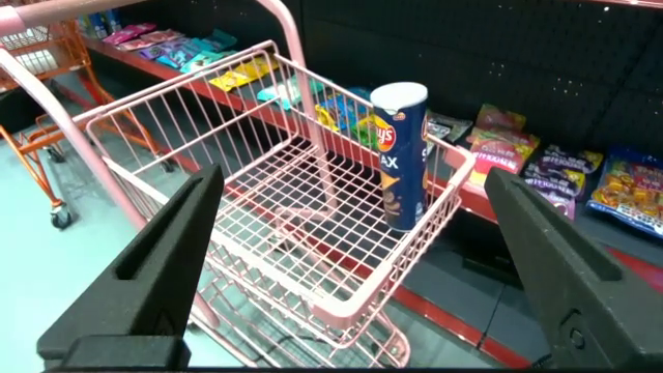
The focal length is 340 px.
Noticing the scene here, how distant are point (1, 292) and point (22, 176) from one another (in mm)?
664

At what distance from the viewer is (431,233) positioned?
0.491 m

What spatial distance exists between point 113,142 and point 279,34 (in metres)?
1.156

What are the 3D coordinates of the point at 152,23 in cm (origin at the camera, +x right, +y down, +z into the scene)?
(-78.8, -73.6, 147.1)

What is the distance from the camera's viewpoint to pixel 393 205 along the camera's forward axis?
1.580 ft

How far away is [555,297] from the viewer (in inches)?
3.33

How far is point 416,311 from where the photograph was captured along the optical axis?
3.128 feet

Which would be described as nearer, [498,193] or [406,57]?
[498,193]

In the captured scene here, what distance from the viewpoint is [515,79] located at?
803 millimetres

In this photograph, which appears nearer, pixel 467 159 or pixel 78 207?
pixel 467 159

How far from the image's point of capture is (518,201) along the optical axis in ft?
0.330

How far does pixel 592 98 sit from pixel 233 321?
1.089m

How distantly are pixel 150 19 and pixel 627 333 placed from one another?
6.113 ft

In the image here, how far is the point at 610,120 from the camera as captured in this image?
0.736 meters

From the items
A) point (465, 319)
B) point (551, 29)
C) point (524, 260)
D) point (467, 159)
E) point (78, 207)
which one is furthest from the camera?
point (78, 207)

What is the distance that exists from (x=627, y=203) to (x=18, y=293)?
181.1 cm

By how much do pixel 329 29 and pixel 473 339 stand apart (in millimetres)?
966

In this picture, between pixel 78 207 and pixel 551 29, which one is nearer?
pixel 551 29

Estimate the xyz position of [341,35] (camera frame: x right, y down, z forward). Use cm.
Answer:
(2.8, -46.4, 100.8)

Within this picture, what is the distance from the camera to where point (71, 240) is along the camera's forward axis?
1350 millimetres

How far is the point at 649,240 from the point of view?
59.7cm

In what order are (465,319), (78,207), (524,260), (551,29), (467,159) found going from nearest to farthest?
1. (524,260)
2. (467,159)
3. (551,29)
4. (465,319)
5. (78,207)

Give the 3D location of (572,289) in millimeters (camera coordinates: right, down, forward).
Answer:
(56, 23, 78)
